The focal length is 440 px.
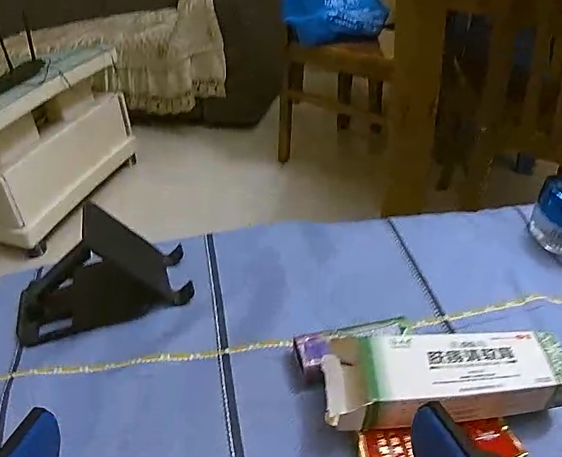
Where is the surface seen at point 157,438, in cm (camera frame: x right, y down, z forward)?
(-7.2, 12.3, 22.5)

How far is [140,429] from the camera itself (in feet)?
0.752

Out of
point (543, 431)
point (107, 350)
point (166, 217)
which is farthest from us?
point (166, 217)

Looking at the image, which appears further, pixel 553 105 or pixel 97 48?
pixel 97 48

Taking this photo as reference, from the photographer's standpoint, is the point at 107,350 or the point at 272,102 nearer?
the point at 107,350

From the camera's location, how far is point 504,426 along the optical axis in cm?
21.2

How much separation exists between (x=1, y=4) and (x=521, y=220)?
3.077 metres

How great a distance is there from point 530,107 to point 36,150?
1170mm

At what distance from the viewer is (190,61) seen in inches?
57.96

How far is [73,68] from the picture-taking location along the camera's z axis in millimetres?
1070

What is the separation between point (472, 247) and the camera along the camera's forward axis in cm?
35.7

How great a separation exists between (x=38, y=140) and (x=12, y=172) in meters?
0.144

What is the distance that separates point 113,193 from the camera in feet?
4.298

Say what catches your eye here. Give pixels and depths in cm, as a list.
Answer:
- black stand [104, 282]: 32.2 cm

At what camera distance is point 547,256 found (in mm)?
355

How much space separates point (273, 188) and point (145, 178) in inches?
16.90

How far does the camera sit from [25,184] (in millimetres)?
1010

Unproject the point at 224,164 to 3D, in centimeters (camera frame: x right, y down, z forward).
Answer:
(-18.3, -21.6, 142.6)
